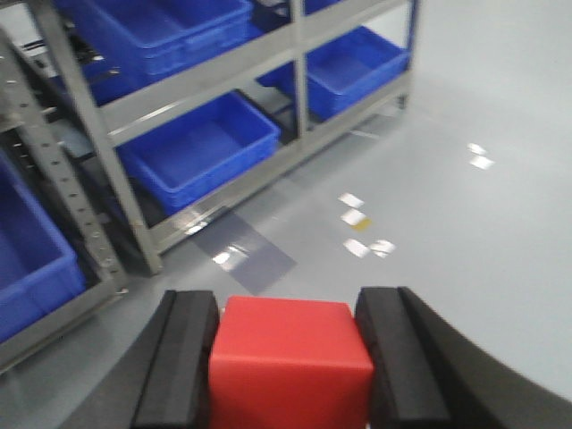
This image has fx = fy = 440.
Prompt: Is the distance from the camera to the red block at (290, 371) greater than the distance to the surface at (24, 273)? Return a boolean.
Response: False

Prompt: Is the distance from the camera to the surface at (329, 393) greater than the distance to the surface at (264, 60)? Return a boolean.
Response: False

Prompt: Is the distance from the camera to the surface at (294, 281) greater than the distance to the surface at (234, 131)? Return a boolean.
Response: False

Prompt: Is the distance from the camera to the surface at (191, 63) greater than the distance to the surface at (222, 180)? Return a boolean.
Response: False

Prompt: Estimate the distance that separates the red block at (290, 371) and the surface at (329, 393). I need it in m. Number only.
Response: 0.01

